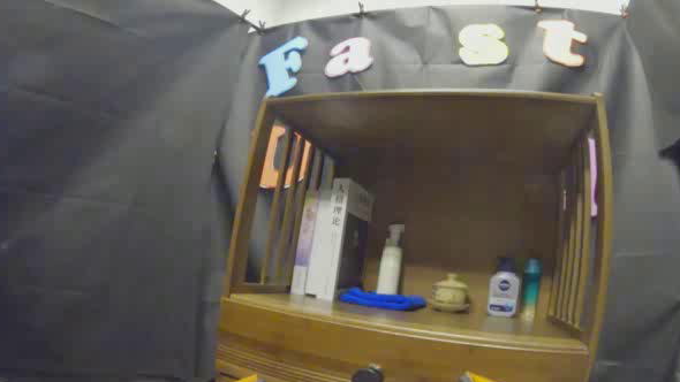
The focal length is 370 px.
deeper object, the small brown pot located at (450, 291) vs the dark round knob located at (368, 381)	small brown pot
the spot at (144, 247) vs the teal bottle located at (531, 283) depth delta (centimeters)	48.4
farther from lens, the white pump bottle located at (391, 261) or the spot at (89, 335)	spot at (89, 335)
depth excess of the spot at (286, 6) over the spot at (131, 183) (centimeters)	100.9
depth reading for the spot at (403, 117) (centimeters)	64.2
the dark round knob located at (368, 381) to the small brown pot located at (450, 291) straight line (centimeters)	34.9
camera range to the spot at (350, 115) (centimeters)	66.8
